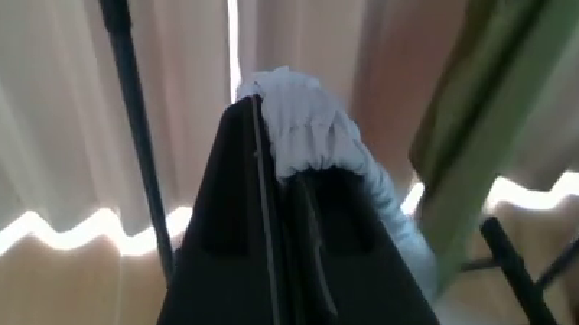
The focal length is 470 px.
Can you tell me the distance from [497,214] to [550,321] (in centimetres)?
26.6

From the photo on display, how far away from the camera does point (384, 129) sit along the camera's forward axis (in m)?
1.01

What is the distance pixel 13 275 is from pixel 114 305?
0.25m

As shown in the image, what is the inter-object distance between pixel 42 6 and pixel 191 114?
0.32m

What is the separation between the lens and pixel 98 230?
107.9 centimetres

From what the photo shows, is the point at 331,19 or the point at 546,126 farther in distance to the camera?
the point at 546,126

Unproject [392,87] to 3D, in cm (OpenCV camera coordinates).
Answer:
(19.5, -14.7, 93.5)

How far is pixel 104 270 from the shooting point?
1034 millimetres

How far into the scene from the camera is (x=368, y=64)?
0.87m

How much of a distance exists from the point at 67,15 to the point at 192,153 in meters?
0.37

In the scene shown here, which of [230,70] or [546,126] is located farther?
[546,126]

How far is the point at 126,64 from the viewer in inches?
17.64

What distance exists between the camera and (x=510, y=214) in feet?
4.03

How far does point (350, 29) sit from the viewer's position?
30.97 inches

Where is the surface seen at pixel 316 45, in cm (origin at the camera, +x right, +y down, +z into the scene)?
(4.4, -19.8, 79.7)

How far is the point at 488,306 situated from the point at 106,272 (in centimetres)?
83.2

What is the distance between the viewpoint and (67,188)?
3.163ft

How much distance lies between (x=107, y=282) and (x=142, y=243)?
0.12 m

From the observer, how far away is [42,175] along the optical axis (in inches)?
36.27

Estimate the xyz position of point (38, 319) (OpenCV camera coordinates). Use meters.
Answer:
(-0.533, 0.336, 0.955)
